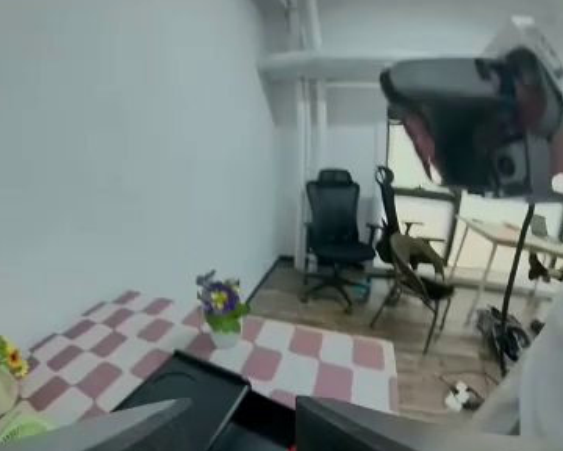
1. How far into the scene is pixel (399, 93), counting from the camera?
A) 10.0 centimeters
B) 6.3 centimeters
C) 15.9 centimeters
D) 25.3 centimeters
C
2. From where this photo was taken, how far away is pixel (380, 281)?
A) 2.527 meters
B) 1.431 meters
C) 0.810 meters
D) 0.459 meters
A
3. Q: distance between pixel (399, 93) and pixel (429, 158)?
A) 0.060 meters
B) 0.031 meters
A
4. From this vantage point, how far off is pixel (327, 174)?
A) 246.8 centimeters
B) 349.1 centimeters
A
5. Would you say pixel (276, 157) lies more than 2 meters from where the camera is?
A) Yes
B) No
A
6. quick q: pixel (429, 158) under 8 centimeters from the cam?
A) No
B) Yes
A
